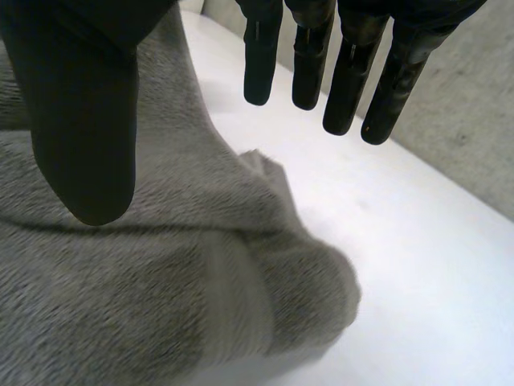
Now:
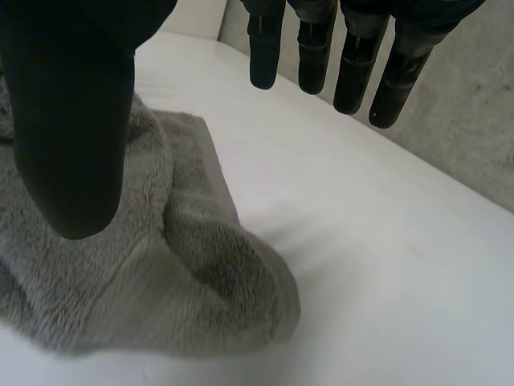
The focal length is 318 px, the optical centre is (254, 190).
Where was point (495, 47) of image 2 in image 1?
[453, 35]
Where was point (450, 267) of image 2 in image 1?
[393, 220]
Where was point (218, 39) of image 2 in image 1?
[202, 13]
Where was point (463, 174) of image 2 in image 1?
[420, 150]
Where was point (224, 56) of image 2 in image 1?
[207, 30]
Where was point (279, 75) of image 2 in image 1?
hidden
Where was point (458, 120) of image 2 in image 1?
[419, 100]
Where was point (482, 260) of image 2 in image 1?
[422, 218]
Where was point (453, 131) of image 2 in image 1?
[414, 110]
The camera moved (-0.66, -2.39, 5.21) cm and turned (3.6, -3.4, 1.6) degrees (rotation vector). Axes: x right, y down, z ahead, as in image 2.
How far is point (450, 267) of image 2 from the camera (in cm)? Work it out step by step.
In image 1: (393, 220)
Lens distortion: small
With the camera's turn undone = (393, 220) rotated by (-3.6, 3.4, -1.6) degrees = (418, 237)
Disparity in x = 418 - 450 = -32 px
Pixels from centre = 418 - 254 = 164 px
Depth = (focal length × move right - pixels from centre × move ahead) / disparity = (318 × (-0.66) - 164 × 5.21) / (-32) = (-209.88 - 854.44) / (-32) = -1064.32 / (-32) = 33.3 cm
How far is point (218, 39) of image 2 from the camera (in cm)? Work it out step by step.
In image 1: (202, 13)
Lens distortion: small
With the camera's turn undone = (202, 13) rotated by (-3.6, 3.4, -1.6) degrees = (218, 41)
Disparity in y = 41 - 39 = 2 px, too small to triangulate
Depth by eye ≈ 93.0 cm
